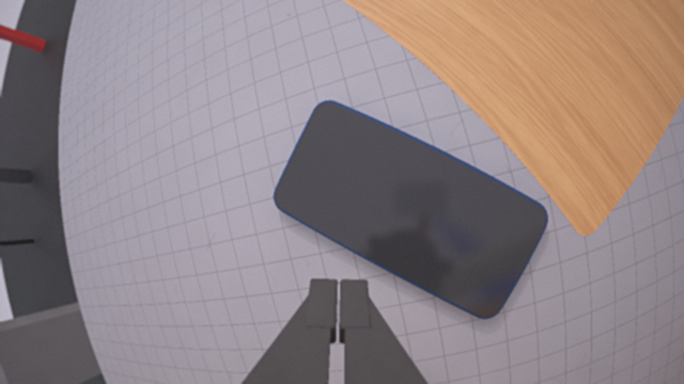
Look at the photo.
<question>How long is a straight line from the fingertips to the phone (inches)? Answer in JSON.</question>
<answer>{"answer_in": 2.9}</answer>
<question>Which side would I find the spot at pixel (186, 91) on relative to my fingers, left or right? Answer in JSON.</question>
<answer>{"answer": "left"}</answer>
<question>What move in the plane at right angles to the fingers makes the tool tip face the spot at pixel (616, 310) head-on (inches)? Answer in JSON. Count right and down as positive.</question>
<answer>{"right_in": 7.3, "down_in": 2.0}</answer>
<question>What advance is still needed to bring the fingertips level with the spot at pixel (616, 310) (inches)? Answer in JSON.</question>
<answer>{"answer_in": 0.3}</answer>
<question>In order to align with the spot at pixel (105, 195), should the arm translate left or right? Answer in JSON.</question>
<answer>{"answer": "left"}</answer>
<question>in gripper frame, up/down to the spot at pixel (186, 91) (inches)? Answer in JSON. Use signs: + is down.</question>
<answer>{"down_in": -2.4}</answer>
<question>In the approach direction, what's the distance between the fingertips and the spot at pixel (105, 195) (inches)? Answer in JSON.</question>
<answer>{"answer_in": 5.2}</answer>
